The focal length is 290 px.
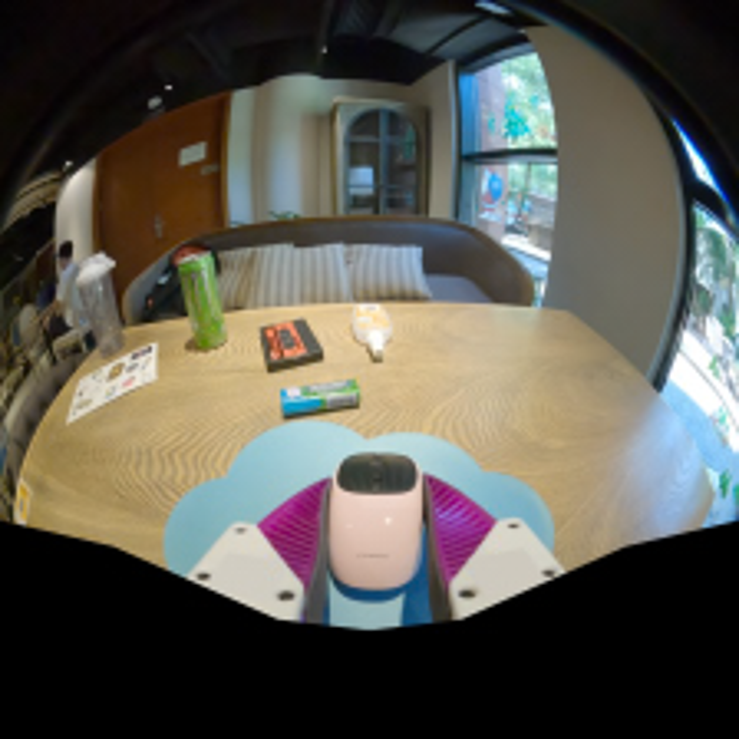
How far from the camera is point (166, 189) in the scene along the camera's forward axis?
195.2cm

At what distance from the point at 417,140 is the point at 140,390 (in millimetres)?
2742

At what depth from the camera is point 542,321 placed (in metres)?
0.52

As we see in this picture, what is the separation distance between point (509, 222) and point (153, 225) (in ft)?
10.95

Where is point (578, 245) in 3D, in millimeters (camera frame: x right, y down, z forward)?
(866, -510, 870)

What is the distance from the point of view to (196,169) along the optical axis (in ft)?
6.43

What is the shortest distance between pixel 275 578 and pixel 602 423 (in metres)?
0.38

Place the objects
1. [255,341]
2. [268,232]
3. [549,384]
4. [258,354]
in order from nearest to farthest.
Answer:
1. [549,384]
2. [258,354]
3. [255,341]
4. [268,232]

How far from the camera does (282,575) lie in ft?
0.22

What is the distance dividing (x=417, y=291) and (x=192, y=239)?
4.238 feet

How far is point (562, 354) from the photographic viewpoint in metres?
0.40

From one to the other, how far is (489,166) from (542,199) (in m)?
0.63

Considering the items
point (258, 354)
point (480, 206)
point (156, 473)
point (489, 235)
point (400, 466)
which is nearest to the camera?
point (400, 466)

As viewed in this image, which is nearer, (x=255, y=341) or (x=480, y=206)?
(x=255, y=341)

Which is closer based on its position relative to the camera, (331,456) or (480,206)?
(331,456)

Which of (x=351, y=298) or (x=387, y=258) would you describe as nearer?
(x=351, y=298)

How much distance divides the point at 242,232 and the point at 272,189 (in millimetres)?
1354

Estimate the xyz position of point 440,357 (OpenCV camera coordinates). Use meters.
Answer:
(0.098, -0.015, 0.393)

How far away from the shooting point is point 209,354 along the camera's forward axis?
1.319 feet

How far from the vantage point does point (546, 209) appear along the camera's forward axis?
1173 mm

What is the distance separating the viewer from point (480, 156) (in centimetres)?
151.1

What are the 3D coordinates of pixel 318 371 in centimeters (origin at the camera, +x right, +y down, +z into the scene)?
(-6.6, 0.3, 36.5)

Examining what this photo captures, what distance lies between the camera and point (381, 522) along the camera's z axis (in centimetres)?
11.5
